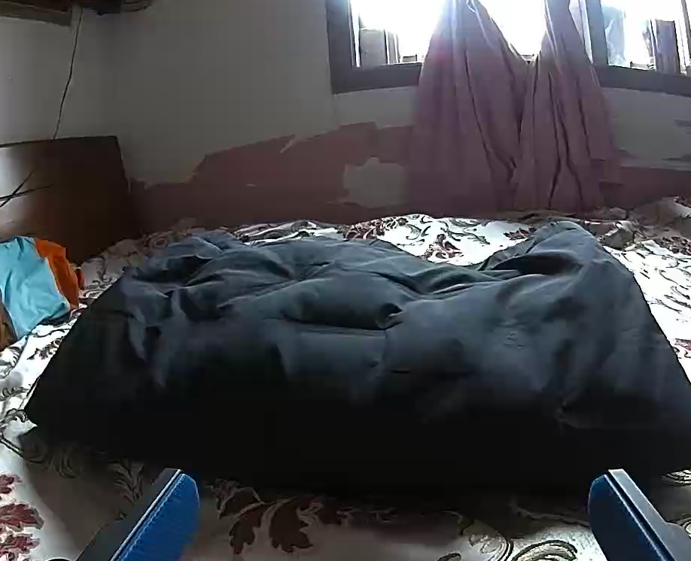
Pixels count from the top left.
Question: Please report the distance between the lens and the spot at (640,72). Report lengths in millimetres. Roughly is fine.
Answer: about 1183 millimetres

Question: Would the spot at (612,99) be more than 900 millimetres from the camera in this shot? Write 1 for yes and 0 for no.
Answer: 1

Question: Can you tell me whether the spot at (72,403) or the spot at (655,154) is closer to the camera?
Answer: the spot at (72,403)

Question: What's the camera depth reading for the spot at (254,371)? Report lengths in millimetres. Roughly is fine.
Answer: about 290 millimetres

